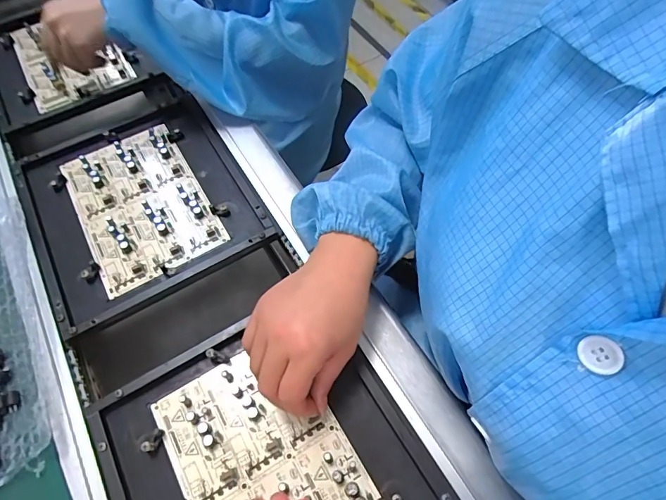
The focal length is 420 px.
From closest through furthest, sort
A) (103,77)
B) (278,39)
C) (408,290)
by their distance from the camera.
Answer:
(408,290) → (278,39) → (103,77)

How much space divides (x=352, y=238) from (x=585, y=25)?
8.30 inches

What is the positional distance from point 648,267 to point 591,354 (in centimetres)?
5.4

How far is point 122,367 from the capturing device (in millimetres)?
504

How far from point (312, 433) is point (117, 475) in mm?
164

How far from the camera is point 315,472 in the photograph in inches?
13.75

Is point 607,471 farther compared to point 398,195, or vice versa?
point 398,195

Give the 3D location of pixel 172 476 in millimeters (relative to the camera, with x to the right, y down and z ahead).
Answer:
(-134, 189, 352)

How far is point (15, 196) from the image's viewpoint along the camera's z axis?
47.1 cm

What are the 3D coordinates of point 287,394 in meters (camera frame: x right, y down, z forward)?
(-0.035, 0.112, 0.328)

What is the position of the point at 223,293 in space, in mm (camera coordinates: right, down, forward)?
(-142, 56, 547)

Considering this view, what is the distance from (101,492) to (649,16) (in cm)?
46.6

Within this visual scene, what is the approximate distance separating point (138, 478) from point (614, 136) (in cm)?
40.6

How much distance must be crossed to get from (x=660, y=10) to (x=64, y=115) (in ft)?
2.128

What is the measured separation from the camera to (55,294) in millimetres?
429

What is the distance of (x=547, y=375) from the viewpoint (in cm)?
23.2

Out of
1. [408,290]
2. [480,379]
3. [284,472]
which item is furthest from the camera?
[408,290]

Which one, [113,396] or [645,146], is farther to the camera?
[113,396]

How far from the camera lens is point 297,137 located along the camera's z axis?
0.789m

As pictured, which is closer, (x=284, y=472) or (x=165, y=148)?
(x=284, y=472)

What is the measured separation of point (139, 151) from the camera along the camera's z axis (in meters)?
0.532

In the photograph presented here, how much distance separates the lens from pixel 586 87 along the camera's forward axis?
0.208 meters

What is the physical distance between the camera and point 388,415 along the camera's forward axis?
1.210ft
